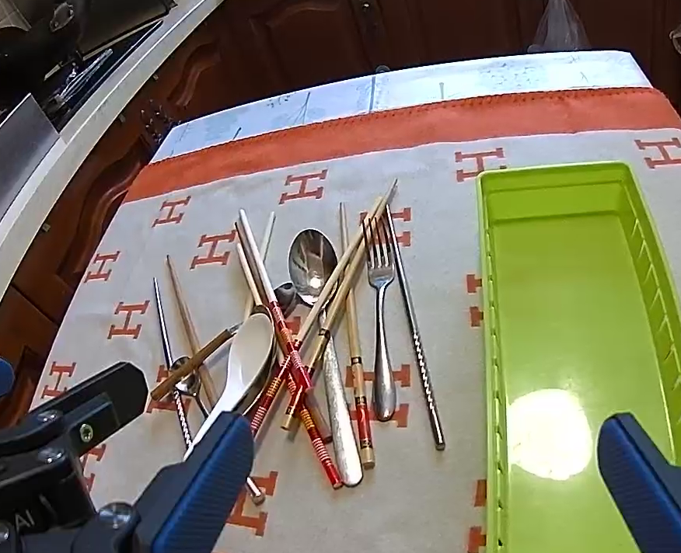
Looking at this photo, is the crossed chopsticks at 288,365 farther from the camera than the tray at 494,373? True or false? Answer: true
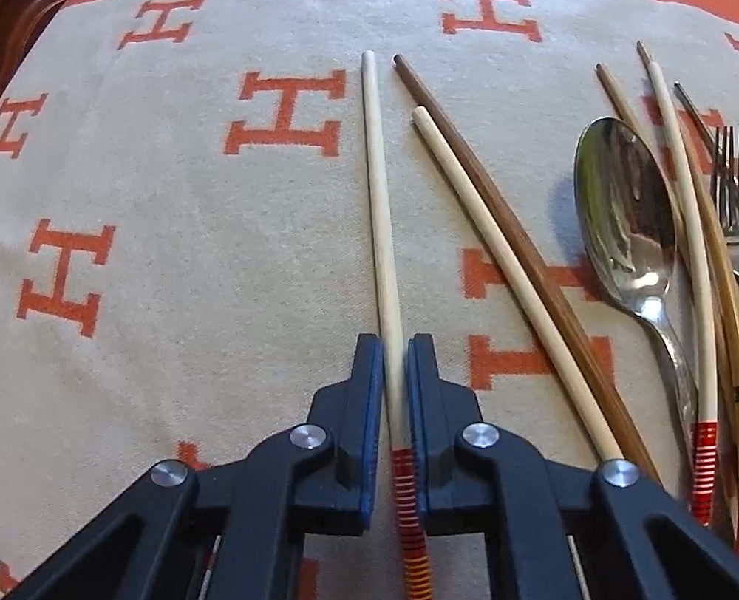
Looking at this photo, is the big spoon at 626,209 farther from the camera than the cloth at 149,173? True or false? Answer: false
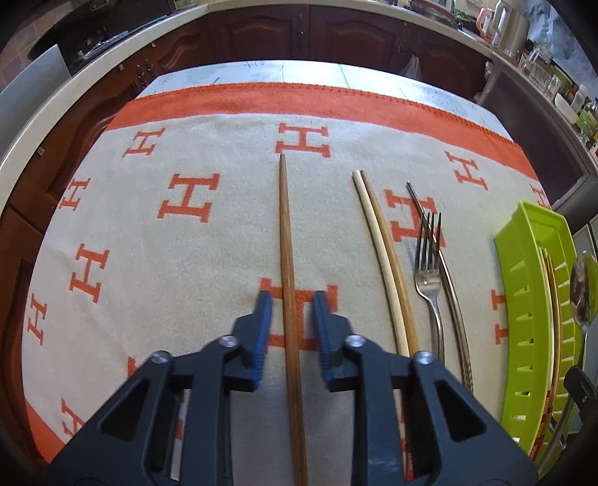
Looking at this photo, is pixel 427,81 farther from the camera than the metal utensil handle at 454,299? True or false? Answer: true
